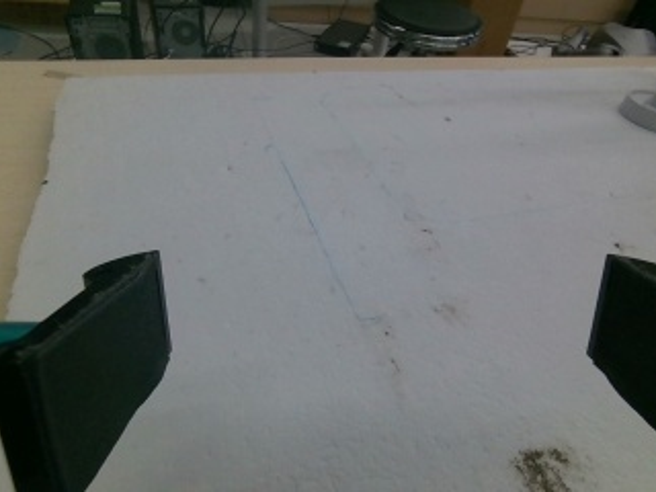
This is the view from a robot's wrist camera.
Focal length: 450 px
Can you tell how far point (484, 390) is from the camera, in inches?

Estimated at 6.9 in.

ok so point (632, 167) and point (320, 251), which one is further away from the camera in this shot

Point (632, 167) is deeper.

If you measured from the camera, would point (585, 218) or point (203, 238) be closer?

Going with point (203, 238).

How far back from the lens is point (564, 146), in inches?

Depth: 13.6 in.

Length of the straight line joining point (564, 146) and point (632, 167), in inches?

~2.0 in

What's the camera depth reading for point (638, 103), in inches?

Its depth is about 15.3 in.

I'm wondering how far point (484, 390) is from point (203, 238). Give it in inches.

5.7 in

